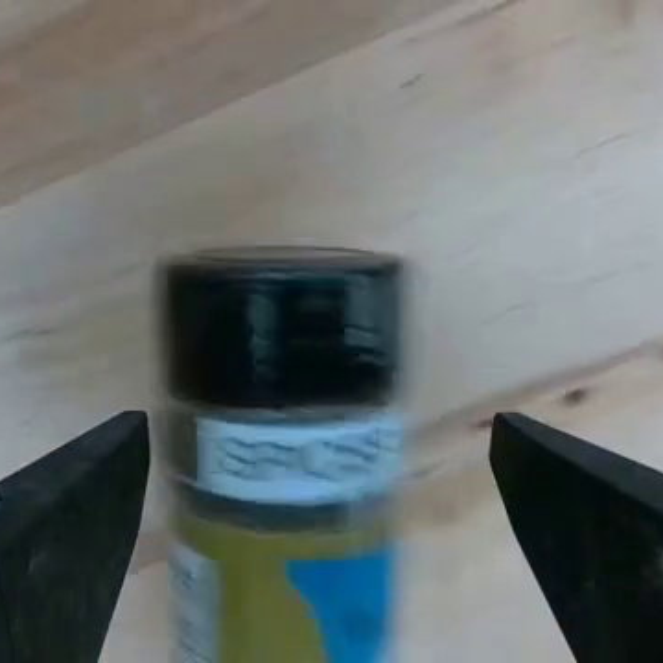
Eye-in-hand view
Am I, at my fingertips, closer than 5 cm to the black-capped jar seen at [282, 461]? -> Yes.
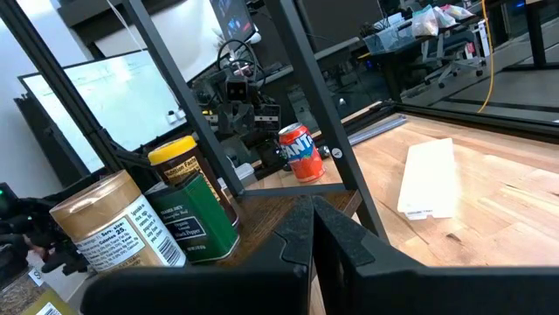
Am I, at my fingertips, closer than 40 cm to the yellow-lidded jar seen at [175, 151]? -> Yes.
